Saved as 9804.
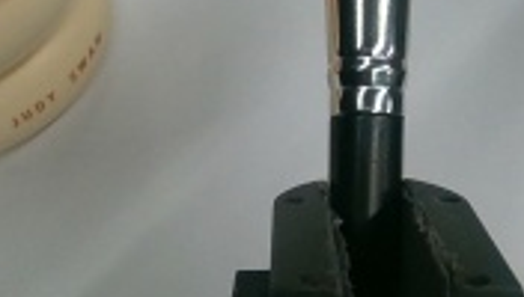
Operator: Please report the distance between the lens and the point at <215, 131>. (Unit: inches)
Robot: 8.3 inches, roughly.
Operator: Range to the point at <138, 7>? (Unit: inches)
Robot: Roughly 9.0 inches from the viewpoint.
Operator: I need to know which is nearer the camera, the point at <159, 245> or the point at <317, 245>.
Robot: That's the point at <317, 245>.
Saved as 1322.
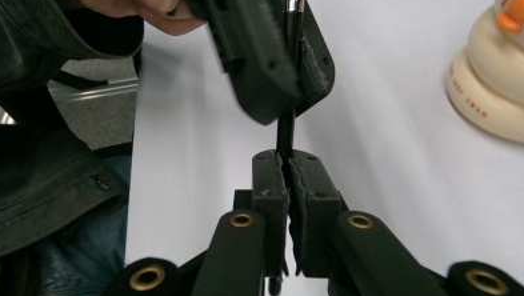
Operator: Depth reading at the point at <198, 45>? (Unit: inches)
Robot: Roughly 12.1 inches from the viewpoint.
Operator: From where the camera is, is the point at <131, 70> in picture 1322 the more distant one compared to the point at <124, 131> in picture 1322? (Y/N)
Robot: Y
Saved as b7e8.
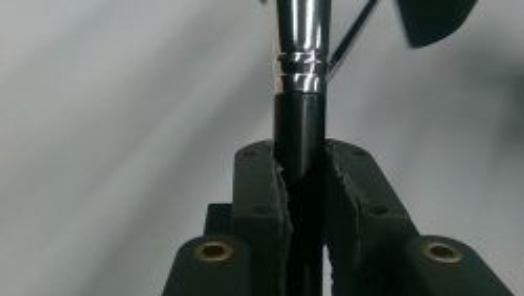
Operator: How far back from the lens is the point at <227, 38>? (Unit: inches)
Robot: Maybe 11.5 inches.
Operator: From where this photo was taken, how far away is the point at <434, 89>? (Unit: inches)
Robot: Looks like 11.8 inches.
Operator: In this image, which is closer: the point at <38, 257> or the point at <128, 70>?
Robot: The point at <38, 257>, I think.
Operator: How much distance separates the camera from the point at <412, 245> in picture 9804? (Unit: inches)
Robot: Approximately 3.3 inches.
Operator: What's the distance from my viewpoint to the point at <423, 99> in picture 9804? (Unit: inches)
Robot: About 8.7 inches.
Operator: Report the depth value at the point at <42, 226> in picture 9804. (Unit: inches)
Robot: About 7.7 inches from the camera.
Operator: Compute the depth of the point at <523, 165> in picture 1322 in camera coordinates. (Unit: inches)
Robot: Maybe 8.1 inches.
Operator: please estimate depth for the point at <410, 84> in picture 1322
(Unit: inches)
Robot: About 10.0 inches.
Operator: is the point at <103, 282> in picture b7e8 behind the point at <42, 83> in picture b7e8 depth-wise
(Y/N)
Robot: N
